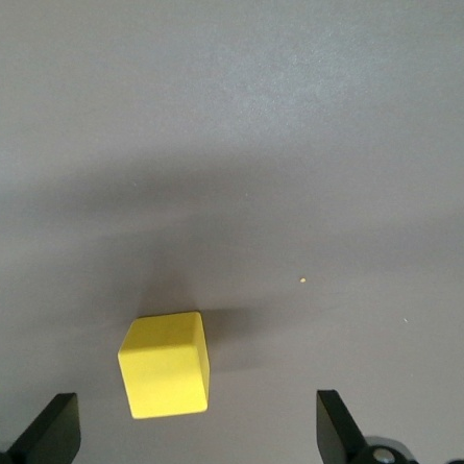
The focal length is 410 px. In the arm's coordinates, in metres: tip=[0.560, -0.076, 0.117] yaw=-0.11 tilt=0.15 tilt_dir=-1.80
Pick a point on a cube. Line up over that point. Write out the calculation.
Cube: pixel (165, 365)
Where the gripper would land: (210, 289)
Error right in the image ≈ -0.027 m
Error up in the image ≈ -0.031 m
Image right, in the arm's axes = (cos(yaw), sin(yaw)) = (cos(-0.11), sin(-0.11)) = (0.994, -0.110)
Image up, in the arm's axes = (-sin(yaw), cos(yaw)) = (0.110, 0.994)
Move = error right × image right + error up × image up = -0.027 × (0.994, -0.110) + (-0.031) × (0.110, 0.994) = (-0.030, -0.028) m
Target = tip + move = (0.560, -0.076) + (-0.030, -0.028) = (0.530, -0.104) m
Distance to move = √((-0.030)² + (-0.028)²) = 0.041 m
Lined up before the move (within 0.02 m)? 0.041 ≥ 0.02, so no
